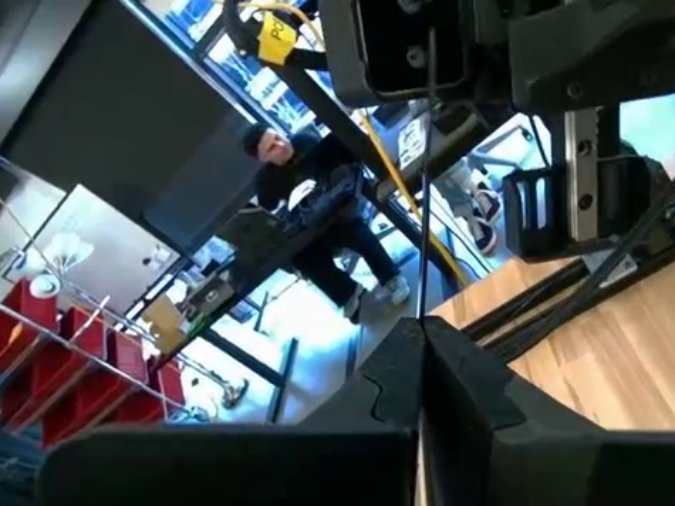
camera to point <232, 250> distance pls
279.0 centimeters

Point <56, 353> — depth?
340.0 centimeters

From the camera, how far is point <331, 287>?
299.4 centimeters

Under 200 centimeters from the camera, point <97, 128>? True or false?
False

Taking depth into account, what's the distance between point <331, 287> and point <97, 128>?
201.8 centimeters

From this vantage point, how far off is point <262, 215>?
250.4 centimeters

